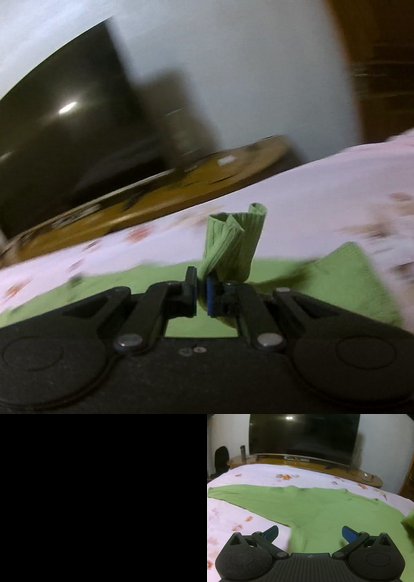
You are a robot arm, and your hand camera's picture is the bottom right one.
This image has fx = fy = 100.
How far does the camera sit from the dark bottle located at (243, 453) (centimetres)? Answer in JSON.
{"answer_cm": 79.4}
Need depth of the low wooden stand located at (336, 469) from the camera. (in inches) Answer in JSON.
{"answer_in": 32.6}
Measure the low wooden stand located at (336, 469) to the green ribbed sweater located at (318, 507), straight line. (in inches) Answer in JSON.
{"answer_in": 27.0}
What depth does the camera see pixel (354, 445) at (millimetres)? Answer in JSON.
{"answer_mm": 682}
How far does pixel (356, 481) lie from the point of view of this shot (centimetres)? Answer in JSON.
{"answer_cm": 72.2}
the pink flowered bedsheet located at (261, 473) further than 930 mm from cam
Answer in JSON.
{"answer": false}
